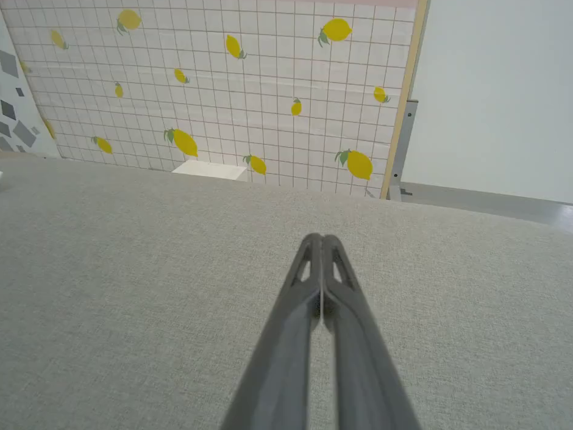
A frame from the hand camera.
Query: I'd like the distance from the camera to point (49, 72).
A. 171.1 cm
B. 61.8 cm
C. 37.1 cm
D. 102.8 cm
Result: D
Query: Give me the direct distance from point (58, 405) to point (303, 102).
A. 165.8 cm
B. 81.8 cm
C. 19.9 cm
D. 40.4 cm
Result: B
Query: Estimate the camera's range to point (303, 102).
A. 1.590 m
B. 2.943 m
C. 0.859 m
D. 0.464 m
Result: C
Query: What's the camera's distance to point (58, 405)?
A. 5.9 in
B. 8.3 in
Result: B
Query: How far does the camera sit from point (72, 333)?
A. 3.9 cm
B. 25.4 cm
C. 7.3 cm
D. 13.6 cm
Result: B
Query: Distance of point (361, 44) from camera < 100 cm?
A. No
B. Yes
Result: B
